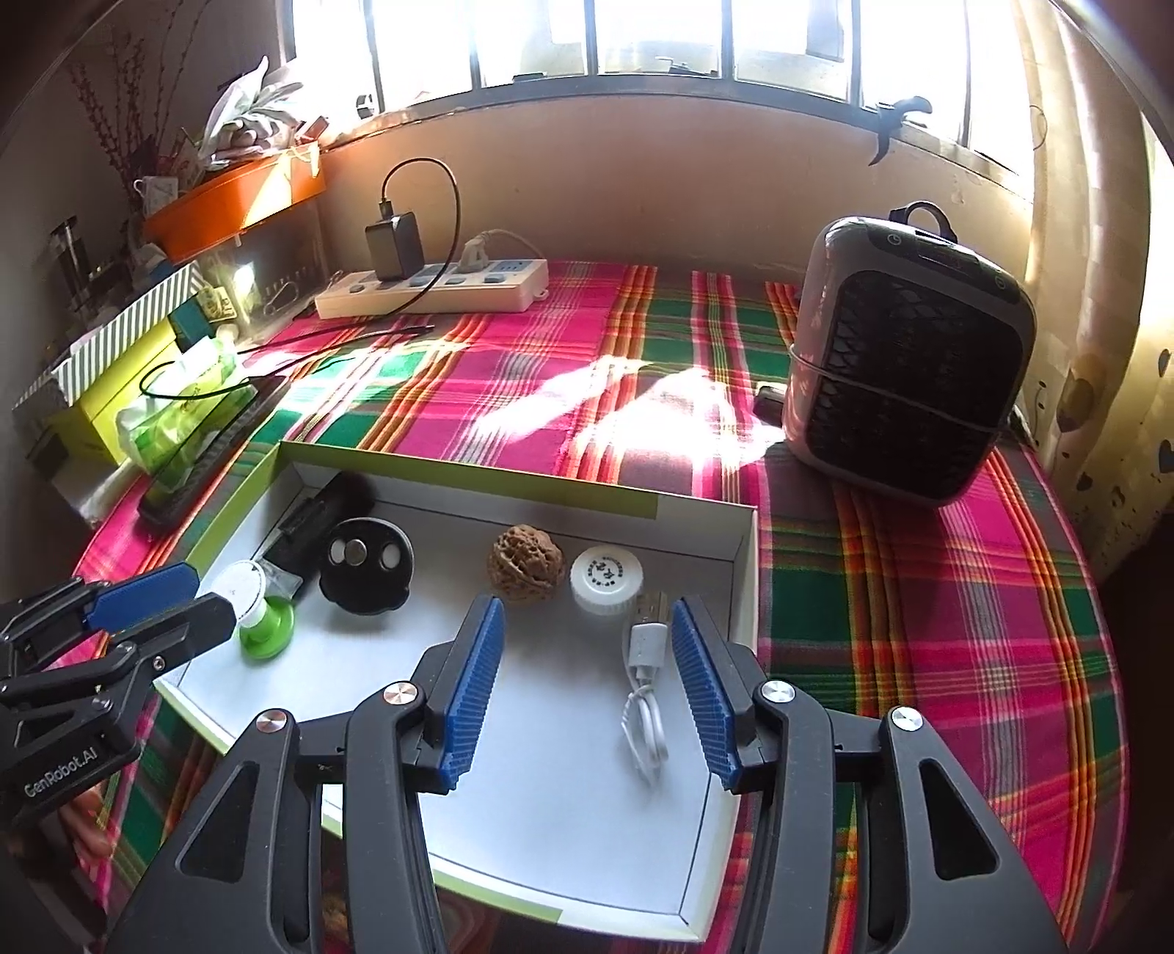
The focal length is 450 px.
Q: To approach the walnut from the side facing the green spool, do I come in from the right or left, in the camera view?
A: left
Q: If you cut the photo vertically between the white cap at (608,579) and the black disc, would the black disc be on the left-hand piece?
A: yes
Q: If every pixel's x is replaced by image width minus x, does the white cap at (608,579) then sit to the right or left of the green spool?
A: left
